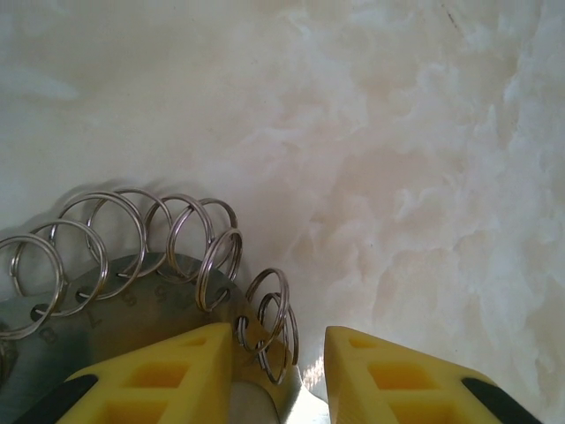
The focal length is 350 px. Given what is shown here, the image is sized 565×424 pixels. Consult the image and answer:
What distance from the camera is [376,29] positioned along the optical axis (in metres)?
0.14

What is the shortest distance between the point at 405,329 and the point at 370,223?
0.130 ft

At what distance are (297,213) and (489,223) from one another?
0.296 ft

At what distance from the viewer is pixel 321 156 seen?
0.389 feet

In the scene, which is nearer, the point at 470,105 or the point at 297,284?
the point at 297,284

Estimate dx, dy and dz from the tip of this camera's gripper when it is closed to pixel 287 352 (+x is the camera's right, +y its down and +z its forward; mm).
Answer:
(2, 6, 8)

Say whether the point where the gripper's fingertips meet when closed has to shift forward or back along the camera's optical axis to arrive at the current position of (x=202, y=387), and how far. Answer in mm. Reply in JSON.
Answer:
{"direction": "back", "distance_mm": 31}

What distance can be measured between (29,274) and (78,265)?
0.01 meters

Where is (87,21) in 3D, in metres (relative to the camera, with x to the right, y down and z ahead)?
(-0.053, -0.054, 0.096)

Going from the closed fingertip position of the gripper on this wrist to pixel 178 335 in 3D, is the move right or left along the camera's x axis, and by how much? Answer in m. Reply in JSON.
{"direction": "left", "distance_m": 0.027}

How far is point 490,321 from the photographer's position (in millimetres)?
139

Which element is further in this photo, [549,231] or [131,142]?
[549,231]

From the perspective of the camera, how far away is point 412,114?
0.450ft

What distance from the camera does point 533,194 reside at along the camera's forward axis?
160 millimetres

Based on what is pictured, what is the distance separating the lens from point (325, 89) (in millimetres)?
123

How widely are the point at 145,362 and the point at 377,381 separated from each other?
0.05 meters

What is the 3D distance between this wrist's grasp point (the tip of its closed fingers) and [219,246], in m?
0.03

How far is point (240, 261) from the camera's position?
0.338ft

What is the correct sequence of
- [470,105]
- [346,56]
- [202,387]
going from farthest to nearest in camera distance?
[470,105] > [346,56] > [202,387]

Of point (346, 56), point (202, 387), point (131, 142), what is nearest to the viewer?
point (202, 387)

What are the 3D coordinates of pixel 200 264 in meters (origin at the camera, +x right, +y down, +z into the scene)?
(-0.021, 0.014, 0.097)

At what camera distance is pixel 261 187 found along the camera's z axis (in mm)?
109

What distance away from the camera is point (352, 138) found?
125 millimetres

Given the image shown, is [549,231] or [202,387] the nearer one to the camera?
[202,387]

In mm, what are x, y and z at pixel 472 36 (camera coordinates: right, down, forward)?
(90, -82, 158)
